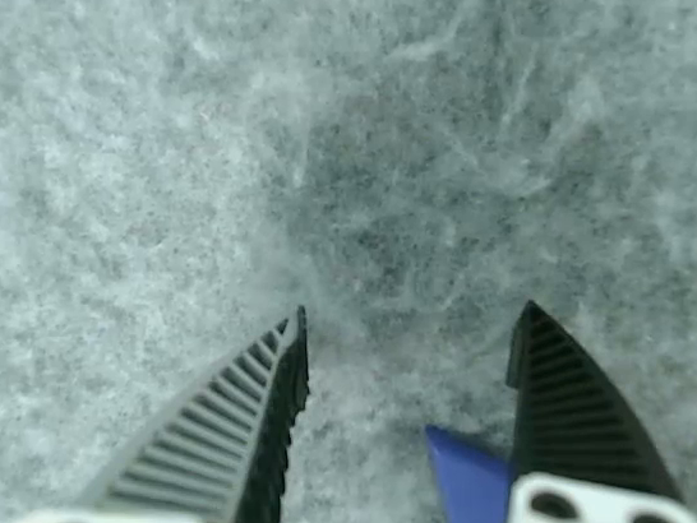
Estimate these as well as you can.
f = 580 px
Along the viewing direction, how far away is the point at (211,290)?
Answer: 0.130 meters
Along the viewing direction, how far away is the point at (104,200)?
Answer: 0.126 meters
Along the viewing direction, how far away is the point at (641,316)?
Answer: 0.130 meters
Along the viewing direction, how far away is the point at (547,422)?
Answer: 0.090 meters
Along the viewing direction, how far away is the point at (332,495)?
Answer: 0.141 meters
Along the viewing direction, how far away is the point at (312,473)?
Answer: 0.140 meters
